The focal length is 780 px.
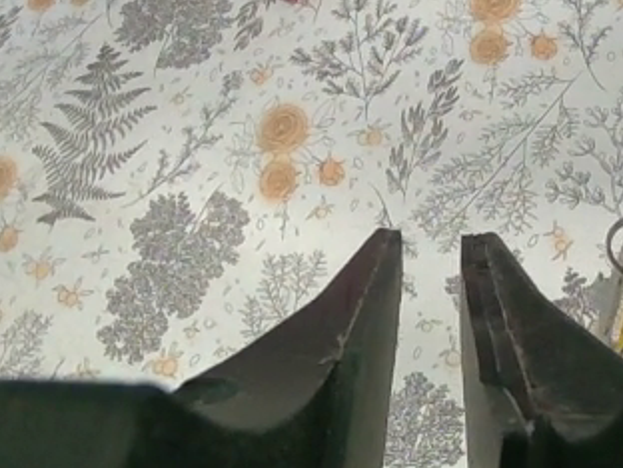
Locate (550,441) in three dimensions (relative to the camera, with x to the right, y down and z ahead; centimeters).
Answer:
(1.3, 1.1, 4.1)

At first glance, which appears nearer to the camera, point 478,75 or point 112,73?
point 478,75

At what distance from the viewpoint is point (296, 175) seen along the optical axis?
55.3cm

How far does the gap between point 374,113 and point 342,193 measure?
2.49 inches

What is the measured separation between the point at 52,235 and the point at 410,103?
0.278 metres

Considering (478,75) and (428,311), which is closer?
(428,311)

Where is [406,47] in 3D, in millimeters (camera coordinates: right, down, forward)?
(69, -137, 559)

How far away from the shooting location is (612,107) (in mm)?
487

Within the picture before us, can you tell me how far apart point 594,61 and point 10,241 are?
0.443 m

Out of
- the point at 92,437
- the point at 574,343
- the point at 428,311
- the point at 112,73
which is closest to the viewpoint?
the point at 92,437

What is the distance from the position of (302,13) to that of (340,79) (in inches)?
2.87

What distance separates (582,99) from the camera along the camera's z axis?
497 millimetres

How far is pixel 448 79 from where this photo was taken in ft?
1.762

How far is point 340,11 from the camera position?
1.936 ft

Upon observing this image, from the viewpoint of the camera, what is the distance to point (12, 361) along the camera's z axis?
0.579 metres

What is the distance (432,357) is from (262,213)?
0.158 m

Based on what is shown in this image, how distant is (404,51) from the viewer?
55.8 centimetres

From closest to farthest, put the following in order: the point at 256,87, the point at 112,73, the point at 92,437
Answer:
the point at 92,437
the point at 256,87
the point at 112,73

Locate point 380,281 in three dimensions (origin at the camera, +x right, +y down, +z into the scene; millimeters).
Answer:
(10, 7, 116)

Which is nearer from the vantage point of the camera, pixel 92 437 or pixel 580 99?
pixel 92 437

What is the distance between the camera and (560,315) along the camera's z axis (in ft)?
0.316

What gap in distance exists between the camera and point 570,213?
0.474 m

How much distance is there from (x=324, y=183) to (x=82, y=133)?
0.686 ft
